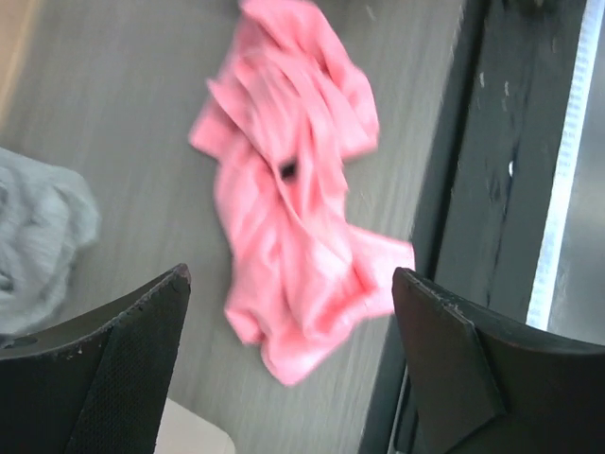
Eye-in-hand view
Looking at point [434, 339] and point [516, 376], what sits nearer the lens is point [516, 376].
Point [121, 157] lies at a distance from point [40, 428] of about 34cm.
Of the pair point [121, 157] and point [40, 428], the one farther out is point [121, 157].
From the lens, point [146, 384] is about 11cm away.
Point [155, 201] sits 35cm from the camera.
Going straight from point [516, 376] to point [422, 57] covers 39cm.
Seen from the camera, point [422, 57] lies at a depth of 39cm.
